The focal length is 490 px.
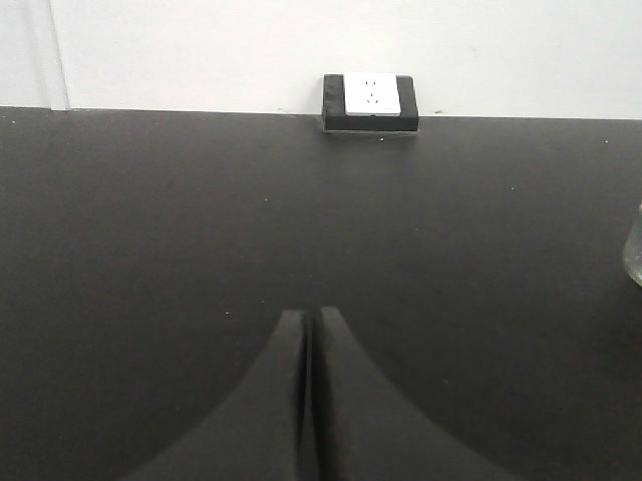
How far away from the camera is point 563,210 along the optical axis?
54.6 centimetres

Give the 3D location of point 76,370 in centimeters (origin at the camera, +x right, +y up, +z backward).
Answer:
(-14.6, -9.5, -31.1)

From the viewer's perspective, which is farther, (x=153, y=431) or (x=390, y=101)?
(x=390, y=101)

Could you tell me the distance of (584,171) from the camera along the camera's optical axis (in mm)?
655

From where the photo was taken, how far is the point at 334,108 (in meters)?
0.77

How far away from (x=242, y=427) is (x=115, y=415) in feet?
0.82

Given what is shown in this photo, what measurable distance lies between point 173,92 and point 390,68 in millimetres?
364

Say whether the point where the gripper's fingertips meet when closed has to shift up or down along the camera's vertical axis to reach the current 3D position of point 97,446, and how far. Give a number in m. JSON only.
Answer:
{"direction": "down", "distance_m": 0.091}

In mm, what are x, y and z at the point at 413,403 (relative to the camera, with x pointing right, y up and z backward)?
(62, -111, -298)

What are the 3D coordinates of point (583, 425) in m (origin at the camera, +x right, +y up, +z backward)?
(0.159, -0.121, -0.289)

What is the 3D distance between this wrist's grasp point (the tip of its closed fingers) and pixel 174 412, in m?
0.20

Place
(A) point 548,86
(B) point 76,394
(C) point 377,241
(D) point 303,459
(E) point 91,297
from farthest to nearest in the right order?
(A) point 548,86
(C) point 377,241
(E) point 91,297
(B) point 76,394
(D) point 303,459

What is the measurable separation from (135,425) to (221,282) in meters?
0.14

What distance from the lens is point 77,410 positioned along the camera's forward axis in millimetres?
284

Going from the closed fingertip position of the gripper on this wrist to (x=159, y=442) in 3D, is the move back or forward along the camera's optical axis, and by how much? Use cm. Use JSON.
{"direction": "forward", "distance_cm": 14.7}

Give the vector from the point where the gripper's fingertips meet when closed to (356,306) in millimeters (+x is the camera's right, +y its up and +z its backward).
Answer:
(36, -37, -260)

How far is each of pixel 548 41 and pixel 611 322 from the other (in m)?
0.59

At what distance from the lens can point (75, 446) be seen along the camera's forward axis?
0.26 meters

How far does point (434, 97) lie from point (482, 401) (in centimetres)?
64.1

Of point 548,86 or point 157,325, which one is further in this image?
point 548,86

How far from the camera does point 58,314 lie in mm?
358

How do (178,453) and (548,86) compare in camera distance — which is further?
(548,86)

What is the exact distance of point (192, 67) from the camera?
0.81m

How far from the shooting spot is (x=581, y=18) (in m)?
0.79

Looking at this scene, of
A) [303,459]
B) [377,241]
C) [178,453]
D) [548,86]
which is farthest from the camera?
[548,86]

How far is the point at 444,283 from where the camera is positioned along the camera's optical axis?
414 mm

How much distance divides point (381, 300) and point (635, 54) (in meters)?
0.74
